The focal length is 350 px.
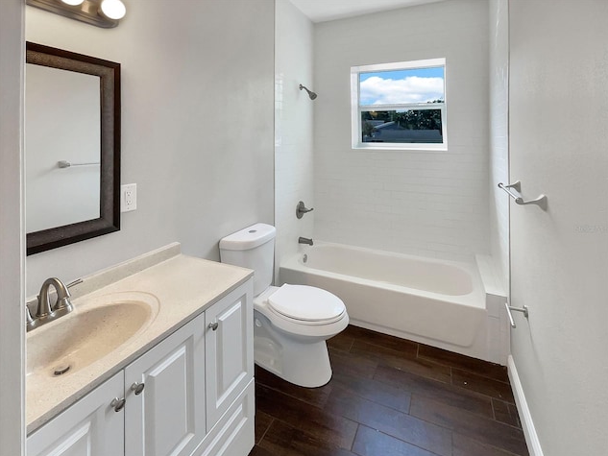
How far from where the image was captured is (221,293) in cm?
133

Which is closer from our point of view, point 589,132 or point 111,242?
point 589,132

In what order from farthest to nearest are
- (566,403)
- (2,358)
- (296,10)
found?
(296,10) → (566,403) → (2,358)

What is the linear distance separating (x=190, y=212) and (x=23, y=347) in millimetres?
1438

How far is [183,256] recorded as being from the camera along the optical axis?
1721mm

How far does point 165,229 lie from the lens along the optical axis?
5.50 ft

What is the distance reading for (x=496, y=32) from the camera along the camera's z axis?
237 centimetres

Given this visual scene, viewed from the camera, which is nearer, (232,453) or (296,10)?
(232,453)

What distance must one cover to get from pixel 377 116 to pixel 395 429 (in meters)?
2.68

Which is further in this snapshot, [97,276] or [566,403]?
[97,276]

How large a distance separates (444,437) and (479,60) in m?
2.66

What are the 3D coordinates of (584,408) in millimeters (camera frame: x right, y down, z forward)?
(792, 510, 980)

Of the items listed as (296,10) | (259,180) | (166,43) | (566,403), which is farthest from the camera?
(296,10)

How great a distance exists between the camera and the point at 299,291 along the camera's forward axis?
7.11 feet

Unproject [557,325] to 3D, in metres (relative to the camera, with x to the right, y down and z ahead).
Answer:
(0.88, 0.34, 1.20)

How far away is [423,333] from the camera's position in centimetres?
246

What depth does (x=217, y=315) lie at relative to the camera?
1307mm

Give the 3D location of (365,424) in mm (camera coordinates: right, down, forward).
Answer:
(307, 983, 1730)

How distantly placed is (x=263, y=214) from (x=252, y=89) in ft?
2.80

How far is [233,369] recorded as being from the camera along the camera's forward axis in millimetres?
1428

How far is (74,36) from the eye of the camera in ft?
4.01

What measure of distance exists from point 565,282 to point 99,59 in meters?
1.81

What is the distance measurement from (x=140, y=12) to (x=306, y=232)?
2285 millimetres
